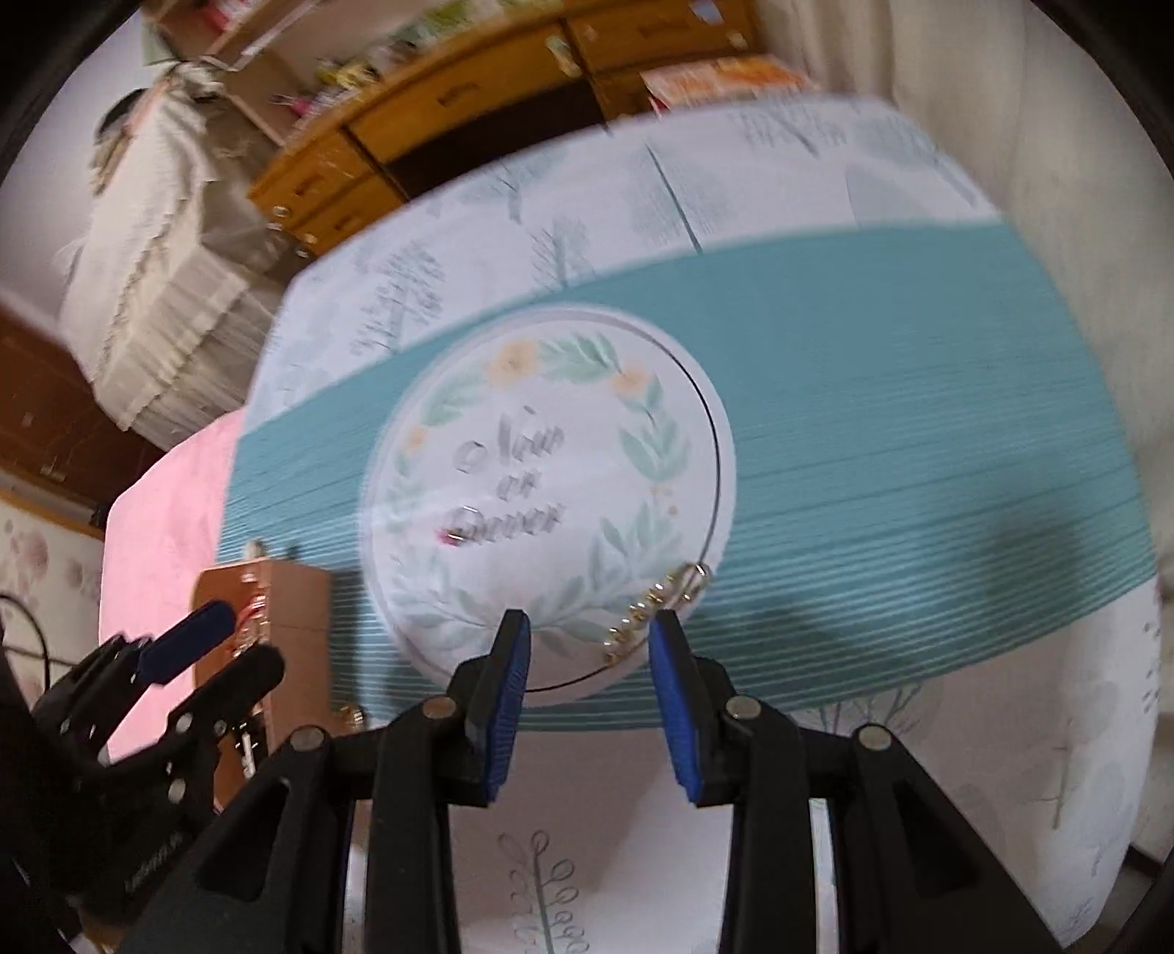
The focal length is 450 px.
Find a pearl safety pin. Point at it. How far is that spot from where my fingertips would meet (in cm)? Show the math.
Where the fingertips would meet: at (592, 629), depth: about 12.9 cm
Pearl safety pin: at (687, 581), depth: about 17.0 cm
Ahead = object depth - fingertip depth = 17.0 - 12.9 = 4.1 cm
Right of the fingertips: about 3.7 cm
Down from the fingertips: about -0.7 cm
Straight-line distance = sqrt(ahead^2 + right^2 + down^2) = sqrt(4.1^2 + 3.7^2 + (-0.7)^2) = 5.6 cm
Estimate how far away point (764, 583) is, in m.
0.16
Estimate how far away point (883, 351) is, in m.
0.17
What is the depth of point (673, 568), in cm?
17.3
